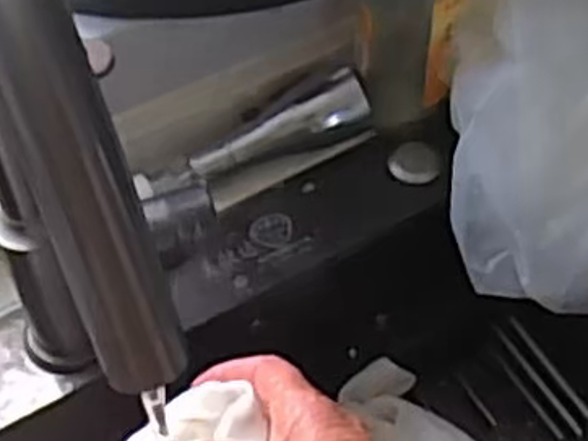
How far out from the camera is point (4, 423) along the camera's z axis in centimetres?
56.6

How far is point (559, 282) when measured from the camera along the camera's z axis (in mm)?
579

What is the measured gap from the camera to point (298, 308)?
27.96 inches

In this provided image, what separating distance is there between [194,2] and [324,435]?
27.0 cm

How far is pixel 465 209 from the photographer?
57.8 cm

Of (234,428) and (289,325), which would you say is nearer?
(234,428)

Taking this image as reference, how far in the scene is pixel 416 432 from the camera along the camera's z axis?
26.62 inches

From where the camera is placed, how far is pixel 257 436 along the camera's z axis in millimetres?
423

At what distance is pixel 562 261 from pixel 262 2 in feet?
0.740

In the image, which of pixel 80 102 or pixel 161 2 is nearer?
pixel 80 102

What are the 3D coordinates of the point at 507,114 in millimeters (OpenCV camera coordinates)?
(118, -59, 552)

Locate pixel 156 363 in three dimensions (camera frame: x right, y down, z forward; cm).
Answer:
(-3.6, 3.8, 27.5)

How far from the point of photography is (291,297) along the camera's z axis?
71.2 centimetres

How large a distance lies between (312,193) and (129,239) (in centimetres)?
39.4

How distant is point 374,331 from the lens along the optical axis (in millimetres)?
702

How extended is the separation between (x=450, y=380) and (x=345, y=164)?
0.205 metres

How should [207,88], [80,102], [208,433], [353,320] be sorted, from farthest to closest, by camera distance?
1. [353,320]
2. [207,88]
3. [208,433]
4. [80,102]

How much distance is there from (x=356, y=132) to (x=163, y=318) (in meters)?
0.396

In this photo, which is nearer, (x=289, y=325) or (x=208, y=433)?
(x=208, y=433)

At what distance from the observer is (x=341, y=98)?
641 millimetres

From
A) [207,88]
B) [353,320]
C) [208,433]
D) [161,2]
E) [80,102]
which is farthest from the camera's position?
[353,320]

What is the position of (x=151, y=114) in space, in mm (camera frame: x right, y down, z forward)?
(-87, -66, 628)

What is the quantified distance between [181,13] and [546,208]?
9.00 inches
